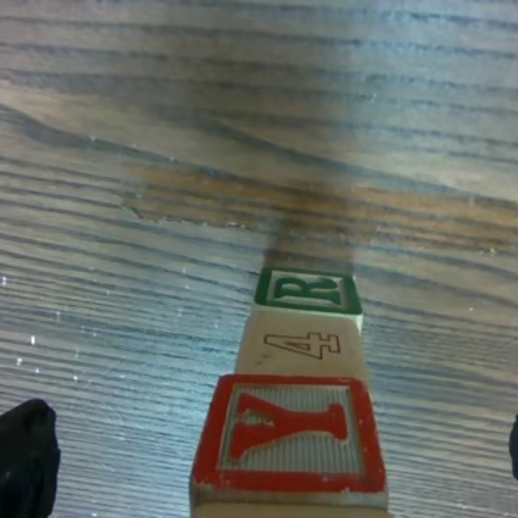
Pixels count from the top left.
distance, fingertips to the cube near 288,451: 2 cm
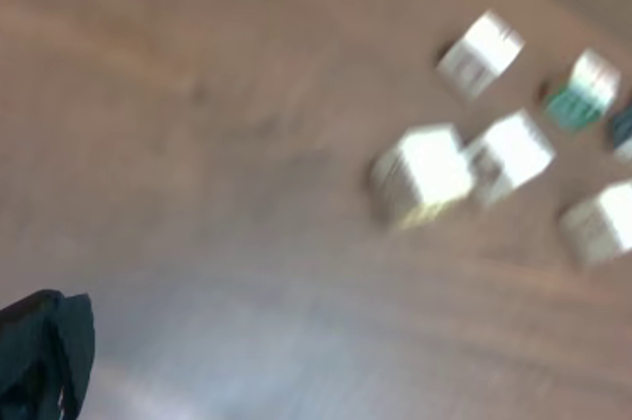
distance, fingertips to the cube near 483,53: 24 cm
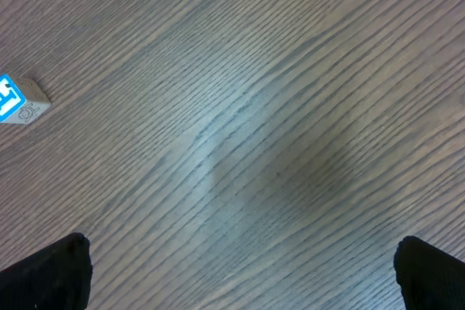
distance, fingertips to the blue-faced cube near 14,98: 26 cm
